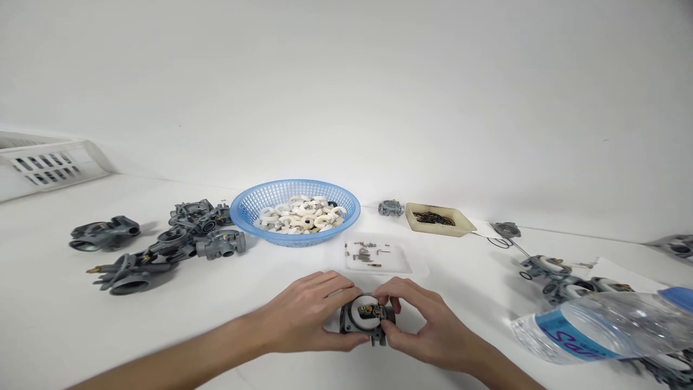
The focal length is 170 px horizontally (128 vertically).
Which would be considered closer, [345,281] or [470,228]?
[345,281]

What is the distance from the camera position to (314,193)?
1.698 feet

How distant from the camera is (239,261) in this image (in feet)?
1.085

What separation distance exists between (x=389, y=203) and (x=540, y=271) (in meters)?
0.392

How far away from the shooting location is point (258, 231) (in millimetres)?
305

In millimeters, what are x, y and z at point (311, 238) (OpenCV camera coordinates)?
(-65, 109, 314)

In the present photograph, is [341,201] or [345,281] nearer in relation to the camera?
[345,281]

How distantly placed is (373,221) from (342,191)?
0.509ft

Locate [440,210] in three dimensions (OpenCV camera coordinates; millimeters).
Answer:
(320, 75, 569)

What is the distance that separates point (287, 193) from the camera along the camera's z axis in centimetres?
50.4

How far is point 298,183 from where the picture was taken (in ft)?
1.662

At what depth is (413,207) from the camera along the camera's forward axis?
565 millimetres

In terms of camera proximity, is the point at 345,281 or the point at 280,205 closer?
the point at 345,281

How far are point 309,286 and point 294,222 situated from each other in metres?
0.190

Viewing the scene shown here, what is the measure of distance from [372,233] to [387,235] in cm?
4.4

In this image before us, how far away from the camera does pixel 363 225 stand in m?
0.482

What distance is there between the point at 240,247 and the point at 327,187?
28.3cm

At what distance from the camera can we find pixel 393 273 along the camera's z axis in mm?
347

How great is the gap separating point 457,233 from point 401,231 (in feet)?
0.522

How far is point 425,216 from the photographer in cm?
55.0

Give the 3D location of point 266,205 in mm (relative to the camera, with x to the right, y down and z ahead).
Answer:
(-218, 41, 464)
